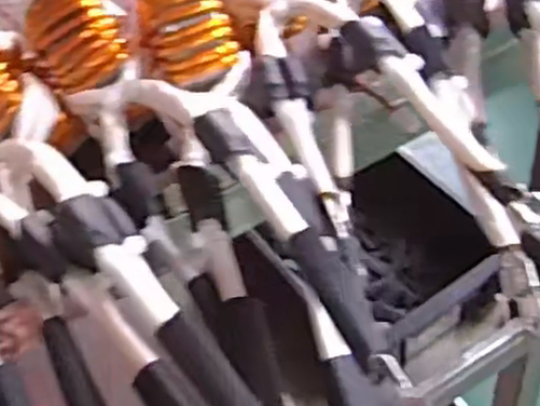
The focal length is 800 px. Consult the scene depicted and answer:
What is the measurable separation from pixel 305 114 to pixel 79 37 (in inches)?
4.78

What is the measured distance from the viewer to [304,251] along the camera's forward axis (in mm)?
306

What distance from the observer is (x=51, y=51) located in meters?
0.40

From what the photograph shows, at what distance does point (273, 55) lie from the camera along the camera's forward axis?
16.26 inches

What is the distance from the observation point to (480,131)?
0.40 meters

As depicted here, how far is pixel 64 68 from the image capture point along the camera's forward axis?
15.79 inches

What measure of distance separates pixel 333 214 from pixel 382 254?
510mm

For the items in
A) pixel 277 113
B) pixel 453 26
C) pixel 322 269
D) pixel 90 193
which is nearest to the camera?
pixel 322 269

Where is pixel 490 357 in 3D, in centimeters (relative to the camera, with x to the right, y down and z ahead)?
(21.1, 14.8, 76.2)

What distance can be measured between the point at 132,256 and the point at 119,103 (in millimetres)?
106

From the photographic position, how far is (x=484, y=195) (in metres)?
0.34

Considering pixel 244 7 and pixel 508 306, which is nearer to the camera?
pixel 244 7

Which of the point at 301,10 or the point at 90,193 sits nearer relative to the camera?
the point at 90,193

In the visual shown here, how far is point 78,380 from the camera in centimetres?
32.5

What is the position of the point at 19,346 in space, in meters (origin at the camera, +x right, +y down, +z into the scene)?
(-0.189, 0.108, 0.613)

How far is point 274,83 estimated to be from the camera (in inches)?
15.40

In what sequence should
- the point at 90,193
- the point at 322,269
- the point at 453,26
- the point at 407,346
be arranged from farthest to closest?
1. the point at 407,346
2. the point at 453,26
3. the point at 90,193
4. the point at 322,269

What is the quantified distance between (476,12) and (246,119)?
0.15 m

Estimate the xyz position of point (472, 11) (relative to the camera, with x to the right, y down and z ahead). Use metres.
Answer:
(0.112, -0.106, 0.438)

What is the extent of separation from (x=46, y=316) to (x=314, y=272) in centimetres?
11.8

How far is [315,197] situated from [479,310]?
0.49m

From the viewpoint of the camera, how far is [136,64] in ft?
1.33

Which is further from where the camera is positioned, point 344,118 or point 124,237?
point 344,118
